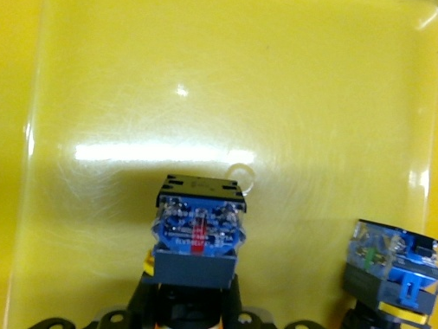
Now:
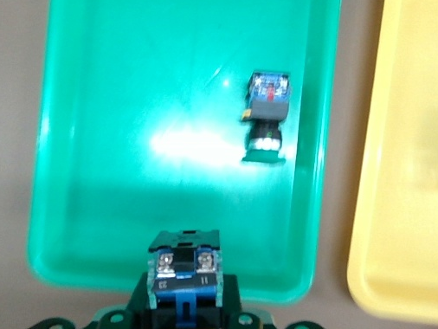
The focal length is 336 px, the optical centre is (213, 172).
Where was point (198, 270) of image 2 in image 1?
moved
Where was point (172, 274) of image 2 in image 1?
moved
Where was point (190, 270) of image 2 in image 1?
moved
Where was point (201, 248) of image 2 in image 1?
moved
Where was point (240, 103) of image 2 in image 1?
out of view
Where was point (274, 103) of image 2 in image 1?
out of view
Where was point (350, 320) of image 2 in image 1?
out of view
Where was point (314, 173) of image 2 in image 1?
out of view
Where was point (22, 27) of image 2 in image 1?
out of view
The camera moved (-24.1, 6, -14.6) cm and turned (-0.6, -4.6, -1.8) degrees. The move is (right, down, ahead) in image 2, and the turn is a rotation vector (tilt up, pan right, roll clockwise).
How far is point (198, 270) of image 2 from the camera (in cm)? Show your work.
In image 1: it moved, so can't triangulate
Depth by eye ≈ 13.2 cm
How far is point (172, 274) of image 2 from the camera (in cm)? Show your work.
In image 1: it moved, so can't triangulate
Depth by eye ≈ 13.0 cm
